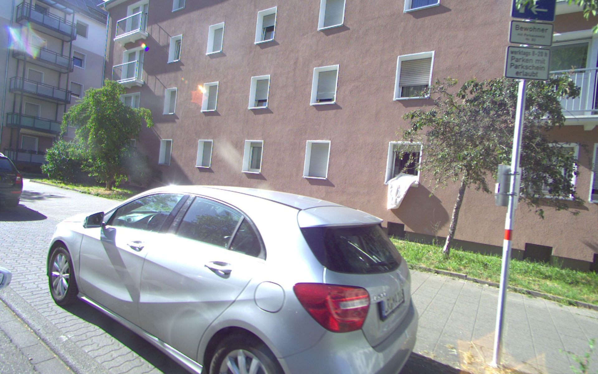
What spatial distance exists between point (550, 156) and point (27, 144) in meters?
36.1

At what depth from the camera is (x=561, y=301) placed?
5.24 metres

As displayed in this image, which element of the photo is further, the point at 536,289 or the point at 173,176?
the point at 173,176

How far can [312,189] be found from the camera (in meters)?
11.9

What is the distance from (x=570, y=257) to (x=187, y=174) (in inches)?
609

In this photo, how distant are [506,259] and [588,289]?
217 centimetres

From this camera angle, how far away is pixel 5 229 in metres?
6.39

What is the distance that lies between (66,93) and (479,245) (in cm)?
3343

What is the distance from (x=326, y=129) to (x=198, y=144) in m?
7.44

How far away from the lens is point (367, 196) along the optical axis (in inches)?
421

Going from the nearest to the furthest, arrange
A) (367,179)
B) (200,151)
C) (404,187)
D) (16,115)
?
1. (404,187)
2. (367,179)
3. (200,151)
4. (16,115)

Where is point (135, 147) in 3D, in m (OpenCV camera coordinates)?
(-9.08, -2.53, 16.87)

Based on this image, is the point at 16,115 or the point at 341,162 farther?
the point at 16,115

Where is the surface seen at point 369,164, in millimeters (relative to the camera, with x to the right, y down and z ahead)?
(2393, -1044, 10685)

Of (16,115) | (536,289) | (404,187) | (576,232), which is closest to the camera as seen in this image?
(536,289)

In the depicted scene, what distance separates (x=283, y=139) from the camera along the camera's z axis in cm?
1275

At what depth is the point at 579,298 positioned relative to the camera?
5.31 metres

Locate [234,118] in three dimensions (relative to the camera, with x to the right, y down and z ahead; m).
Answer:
(-3.07, -3.46, 14.36)

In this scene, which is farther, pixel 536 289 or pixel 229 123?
pixel 229 123

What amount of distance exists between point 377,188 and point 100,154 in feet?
48.4

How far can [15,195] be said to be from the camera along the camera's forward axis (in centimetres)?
828

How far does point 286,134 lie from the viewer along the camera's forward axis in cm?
1267

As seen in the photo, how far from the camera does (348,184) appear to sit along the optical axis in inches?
437
